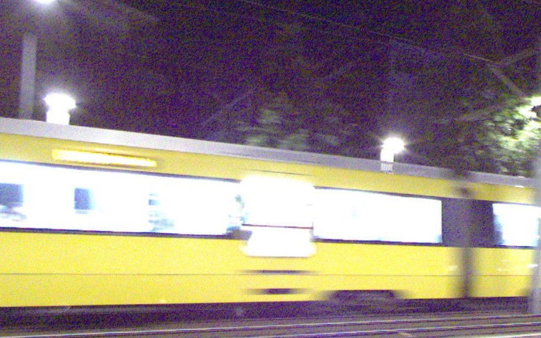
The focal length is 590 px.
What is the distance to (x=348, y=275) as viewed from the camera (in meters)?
13.6

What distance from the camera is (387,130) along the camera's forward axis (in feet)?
141

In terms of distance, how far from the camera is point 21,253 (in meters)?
10.7

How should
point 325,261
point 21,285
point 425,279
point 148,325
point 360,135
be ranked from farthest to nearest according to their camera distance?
point 360,135
point 425,279
point 325,261
point 148,325
point 21,285

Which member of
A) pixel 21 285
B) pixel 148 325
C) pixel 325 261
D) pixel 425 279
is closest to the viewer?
pixel 21 285

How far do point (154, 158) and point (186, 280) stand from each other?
7.97 ft

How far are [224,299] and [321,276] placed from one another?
2253 millimetres

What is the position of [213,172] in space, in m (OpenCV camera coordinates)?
(-1.17, 0.08, 12.54)

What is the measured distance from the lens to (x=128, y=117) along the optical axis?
5011 cm

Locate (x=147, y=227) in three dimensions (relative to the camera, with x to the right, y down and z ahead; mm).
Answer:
(-2427, 1127, 11863)

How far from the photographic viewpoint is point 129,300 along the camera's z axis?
37.8ft

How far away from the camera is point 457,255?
1524cm

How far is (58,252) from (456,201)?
9.88m

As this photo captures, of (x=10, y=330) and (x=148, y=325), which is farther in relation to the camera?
(x=148, y=325)

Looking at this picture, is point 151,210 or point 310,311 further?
point 310,311

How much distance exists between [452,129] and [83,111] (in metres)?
27.3

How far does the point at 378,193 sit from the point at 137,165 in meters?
7.76

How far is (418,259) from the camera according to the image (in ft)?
48.0

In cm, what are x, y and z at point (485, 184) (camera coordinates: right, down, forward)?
(586, 41, 1606)

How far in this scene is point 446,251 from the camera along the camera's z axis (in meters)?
15.0

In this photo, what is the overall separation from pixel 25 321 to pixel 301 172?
20.9ft

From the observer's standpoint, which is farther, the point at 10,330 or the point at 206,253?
the point at 206,253

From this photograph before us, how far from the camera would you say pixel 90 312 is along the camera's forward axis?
13.2 meters
